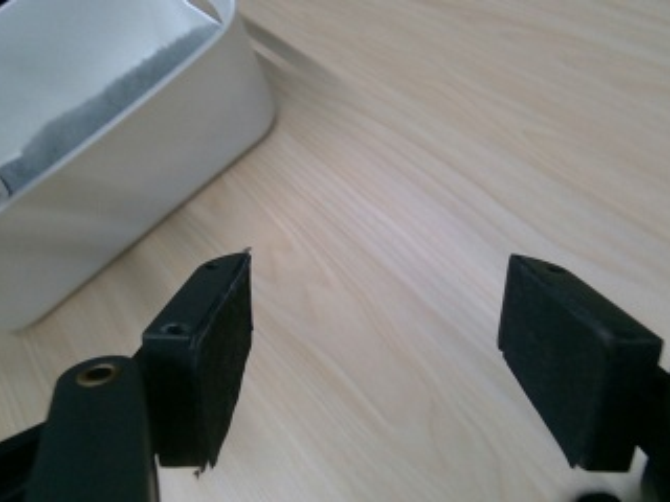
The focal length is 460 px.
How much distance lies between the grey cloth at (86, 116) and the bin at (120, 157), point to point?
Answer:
About 7.0 centimetres.
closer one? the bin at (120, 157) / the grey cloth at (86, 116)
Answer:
The bin.
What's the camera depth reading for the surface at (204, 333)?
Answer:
About 7.0 centimetres.
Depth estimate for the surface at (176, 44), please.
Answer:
About 32.4 centimetres.
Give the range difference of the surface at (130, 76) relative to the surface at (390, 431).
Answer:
About 8.7 centimetres.
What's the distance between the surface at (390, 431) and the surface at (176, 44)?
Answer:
About 29.4 centimetres.
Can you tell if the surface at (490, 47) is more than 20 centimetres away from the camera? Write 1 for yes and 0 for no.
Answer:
1
